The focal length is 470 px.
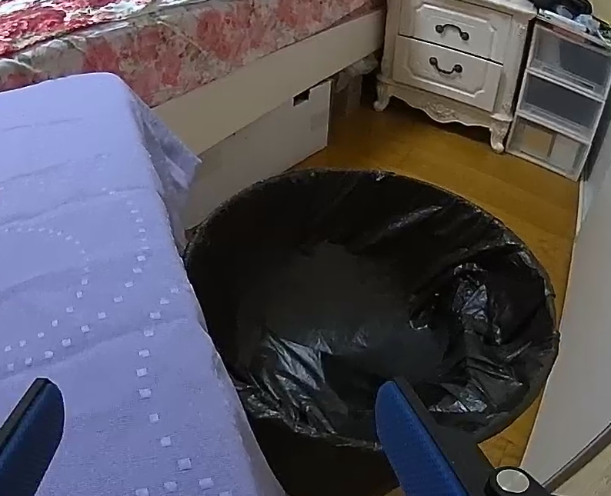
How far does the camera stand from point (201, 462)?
0.475 feet

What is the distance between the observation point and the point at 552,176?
1591 mm

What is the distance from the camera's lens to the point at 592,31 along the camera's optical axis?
126.6cm

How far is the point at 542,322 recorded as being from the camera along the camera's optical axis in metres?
0.306

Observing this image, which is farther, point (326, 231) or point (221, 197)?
point (221, 197)

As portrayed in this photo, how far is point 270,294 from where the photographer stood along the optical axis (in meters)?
0.400

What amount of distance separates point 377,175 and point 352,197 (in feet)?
0.098

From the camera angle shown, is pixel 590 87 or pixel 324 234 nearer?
pixel 324 234

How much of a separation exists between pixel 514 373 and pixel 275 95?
1.079 m

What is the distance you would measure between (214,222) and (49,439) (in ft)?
0.904

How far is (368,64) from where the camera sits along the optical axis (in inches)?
64.79

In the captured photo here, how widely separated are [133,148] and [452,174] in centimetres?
137.3

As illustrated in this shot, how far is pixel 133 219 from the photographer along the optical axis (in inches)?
9.24

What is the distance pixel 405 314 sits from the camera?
44.7 centimetres

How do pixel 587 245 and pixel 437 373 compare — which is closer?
pixel 437 373

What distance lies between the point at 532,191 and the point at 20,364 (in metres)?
1.625

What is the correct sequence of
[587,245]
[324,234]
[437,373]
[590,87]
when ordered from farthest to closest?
1. [590,87]
2. [587,245]
3. [324,234]
4. [437,373]

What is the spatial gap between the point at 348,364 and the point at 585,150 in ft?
5.153

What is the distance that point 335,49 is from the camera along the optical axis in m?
1.418

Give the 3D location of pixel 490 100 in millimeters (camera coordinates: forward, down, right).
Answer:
(1567, -525, 683)

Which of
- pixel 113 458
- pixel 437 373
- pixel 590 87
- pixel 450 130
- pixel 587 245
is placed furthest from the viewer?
pixel 450 130

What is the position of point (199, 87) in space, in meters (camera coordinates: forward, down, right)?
(0.946, -0.342, -0.215)

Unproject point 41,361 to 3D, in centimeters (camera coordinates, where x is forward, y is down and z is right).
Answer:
(16.5, 4.6, -10.5)
